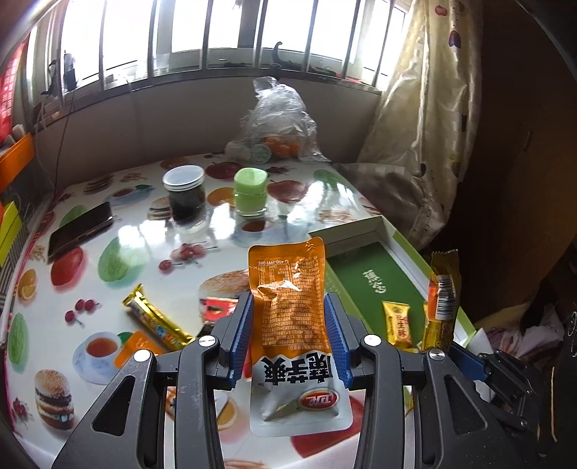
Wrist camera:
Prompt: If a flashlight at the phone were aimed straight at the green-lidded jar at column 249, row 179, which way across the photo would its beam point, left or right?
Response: right

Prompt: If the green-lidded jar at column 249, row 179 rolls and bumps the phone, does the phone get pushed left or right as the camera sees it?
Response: left

